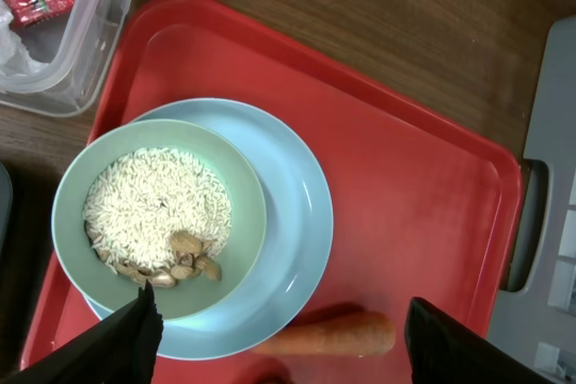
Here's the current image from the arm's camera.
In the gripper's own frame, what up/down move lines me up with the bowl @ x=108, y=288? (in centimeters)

Down 6.9 cm.

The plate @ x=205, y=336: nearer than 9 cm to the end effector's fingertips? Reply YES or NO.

NO.

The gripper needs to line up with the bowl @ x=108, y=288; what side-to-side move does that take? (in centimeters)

Left 10.4 cm.

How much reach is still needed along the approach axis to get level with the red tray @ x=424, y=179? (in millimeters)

237 mm.

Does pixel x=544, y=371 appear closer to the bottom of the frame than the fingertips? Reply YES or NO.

YES.

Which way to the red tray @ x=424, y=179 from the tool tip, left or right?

Right.

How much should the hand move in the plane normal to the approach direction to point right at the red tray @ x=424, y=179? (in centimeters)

Right 13.7 cm, down 6.4 cm.

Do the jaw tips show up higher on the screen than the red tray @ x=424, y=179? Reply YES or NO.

NO.

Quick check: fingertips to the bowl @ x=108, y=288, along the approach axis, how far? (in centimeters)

8.9 cm.

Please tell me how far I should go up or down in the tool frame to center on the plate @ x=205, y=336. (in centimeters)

Down 13.8 cm.

